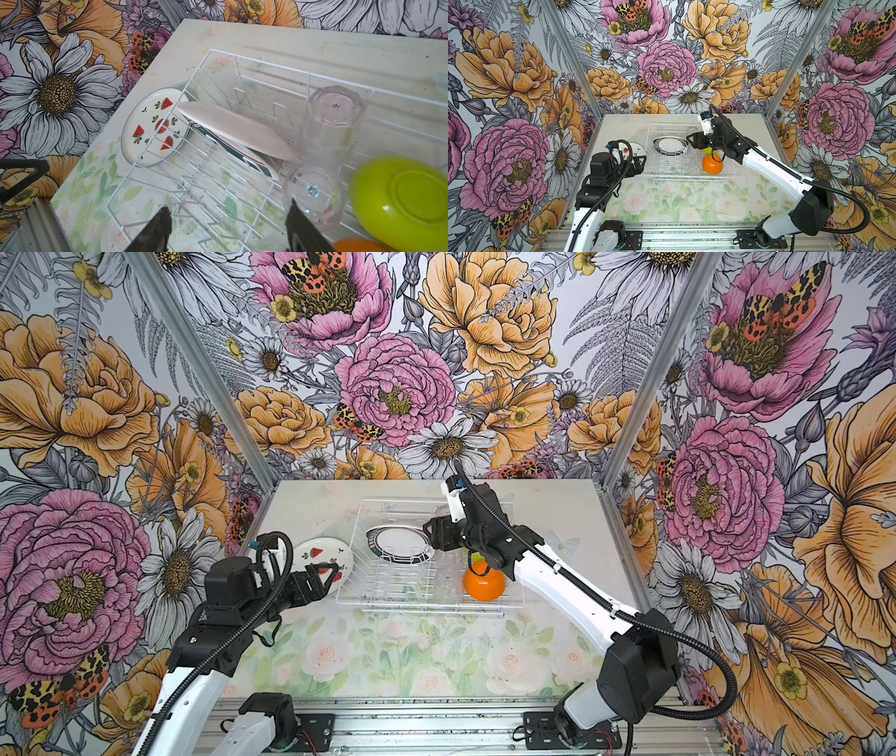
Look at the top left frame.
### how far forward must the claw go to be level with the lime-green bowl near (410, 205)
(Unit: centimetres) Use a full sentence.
The forward offset of the lime-green bowl near (410, 205) from the gripper's fingertips along the approach axis is 6.8 cm.

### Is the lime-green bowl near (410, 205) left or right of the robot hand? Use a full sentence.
Measured against the claw, the lime-green bowl near (410, 205) lies right.

